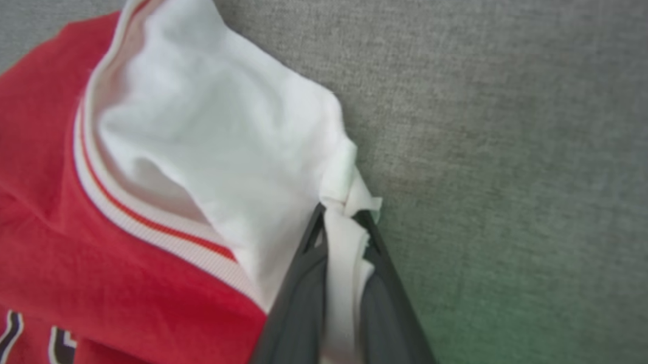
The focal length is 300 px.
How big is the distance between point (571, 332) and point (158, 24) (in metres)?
0.154

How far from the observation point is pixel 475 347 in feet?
0.287

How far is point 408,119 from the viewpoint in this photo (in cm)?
9.0

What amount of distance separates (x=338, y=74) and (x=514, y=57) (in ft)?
0.170

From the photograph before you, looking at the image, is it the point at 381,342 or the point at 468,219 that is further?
the point at 468,219

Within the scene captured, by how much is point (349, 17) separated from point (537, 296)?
0.103 metres

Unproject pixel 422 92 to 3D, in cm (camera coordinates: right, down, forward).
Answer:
(3.0, -2.7, 8.9)

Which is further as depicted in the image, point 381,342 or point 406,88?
point 406,88

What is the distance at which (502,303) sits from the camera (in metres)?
0.085

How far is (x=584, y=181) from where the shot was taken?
0.257ft

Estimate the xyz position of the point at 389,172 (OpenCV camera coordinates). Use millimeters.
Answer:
(20, -3, 91)

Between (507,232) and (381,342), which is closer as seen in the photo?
(381,342)

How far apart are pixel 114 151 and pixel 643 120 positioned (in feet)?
0.494

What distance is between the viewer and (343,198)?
0.089 m

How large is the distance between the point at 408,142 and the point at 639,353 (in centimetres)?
9.4

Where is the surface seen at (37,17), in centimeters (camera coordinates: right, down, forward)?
(-12.7, -7.3, 13.2)

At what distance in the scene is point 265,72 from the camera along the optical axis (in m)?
0.098

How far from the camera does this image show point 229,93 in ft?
0.312

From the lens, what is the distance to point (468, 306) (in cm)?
8.7

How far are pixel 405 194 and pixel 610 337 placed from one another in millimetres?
74

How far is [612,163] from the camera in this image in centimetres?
7.6
